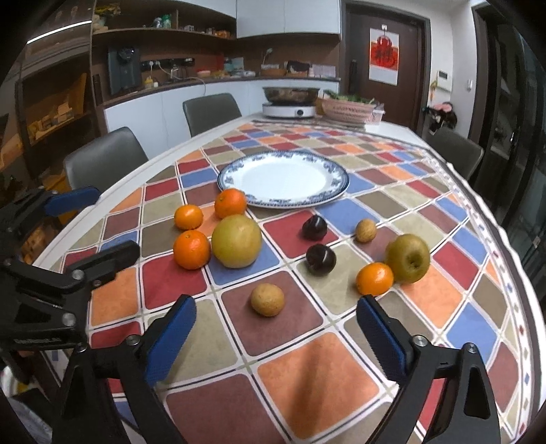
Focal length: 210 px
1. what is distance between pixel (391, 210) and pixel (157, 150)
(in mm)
Roughly 1205 mm.
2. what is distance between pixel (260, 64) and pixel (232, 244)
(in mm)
Roughly 2438 mm.
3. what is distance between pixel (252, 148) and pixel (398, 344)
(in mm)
Roughly 511 mm.
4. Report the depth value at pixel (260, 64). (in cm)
Roughly 173.3 cm.
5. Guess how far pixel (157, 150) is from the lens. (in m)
Roughly 0.997 m.
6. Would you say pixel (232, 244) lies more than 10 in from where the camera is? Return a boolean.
False
